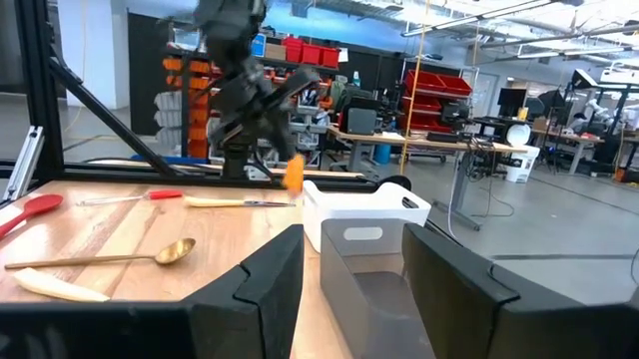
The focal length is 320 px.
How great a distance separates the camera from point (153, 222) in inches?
20.28

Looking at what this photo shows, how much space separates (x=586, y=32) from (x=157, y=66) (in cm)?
591.7

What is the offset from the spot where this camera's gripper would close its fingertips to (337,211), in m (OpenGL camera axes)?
(0.012, -0.023, -0.328)

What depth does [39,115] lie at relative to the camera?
591 millimetres

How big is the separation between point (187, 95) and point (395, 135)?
1.70 metres

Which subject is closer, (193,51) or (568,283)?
(568,283)

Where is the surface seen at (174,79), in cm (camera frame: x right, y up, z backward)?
(-118.4, 82.5, -259.5)

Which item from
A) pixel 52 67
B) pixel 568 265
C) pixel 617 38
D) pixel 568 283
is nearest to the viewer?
pixel 52 67

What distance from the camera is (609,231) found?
10.396 feet

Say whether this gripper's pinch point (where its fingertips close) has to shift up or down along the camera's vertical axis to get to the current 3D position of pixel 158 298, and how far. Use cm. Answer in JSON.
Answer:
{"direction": "down", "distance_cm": 10.9}

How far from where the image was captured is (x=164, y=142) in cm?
270.1

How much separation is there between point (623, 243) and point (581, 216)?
24.93 inches

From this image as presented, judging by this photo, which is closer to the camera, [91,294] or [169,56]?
[91,294]

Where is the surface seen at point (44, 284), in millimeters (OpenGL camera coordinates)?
(-292, -109, -338)

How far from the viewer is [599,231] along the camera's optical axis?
3138 mm

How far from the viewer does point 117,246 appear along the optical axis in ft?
1.43

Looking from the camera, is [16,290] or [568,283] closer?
[16,290]

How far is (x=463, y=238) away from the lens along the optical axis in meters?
2.62

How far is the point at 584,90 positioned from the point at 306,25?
14.531 feet

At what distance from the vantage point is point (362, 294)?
27.6 cm

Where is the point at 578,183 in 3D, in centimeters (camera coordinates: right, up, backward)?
(405.4, -4.0, -504.6)

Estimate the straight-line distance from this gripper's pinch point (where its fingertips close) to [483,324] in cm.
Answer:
5.2

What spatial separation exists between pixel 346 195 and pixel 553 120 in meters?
5.74

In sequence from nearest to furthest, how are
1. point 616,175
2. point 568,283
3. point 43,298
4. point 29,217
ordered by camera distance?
point 43,298 < point 29,217 < point 568,283 < point 616,175

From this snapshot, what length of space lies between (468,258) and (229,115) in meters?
0.43

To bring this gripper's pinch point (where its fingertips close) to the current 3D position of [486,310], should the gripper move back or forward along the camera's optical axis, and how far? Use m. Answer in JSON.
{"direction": "back", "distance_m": 0.048}

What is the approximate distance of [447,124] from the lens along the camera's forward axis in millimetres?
3432
